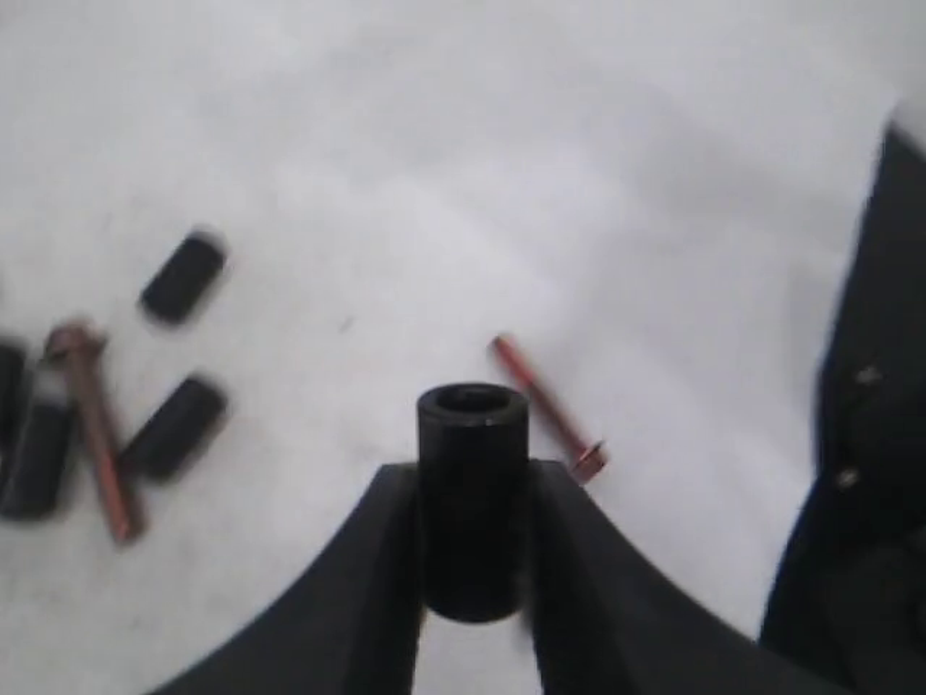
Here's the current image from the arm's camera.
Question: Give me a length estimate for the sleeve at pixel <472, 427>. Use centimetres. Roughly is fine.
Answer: 4 cm, roughly.

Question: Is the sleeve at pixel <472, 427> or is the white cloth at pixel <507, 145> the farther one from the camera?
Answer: The white cloth is further away.

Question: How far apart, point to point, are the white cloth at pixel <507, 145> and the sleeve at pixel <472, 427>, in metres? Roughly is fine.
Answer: About 0.20 m, straight-line.

